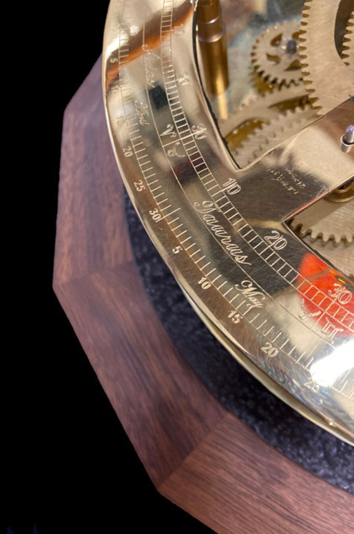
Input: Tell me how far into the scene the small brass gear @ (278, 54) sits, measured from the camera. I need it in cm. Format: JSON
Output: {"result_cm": 18.5}
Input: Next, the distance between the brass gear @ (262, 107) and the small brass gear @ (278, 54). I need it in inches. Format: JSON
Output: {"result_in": 0.5}
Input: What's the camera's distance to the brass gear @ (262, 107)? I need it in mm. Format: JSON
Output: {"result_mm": 184}
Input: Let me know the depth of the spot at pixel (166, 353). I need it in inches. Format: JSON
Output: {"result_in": 6.6}
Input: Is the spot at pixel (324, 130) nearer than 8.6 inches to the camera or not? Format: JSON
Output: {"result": true}
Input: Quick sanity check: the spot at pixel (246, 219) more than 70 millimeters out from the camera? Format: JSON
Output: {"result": true}
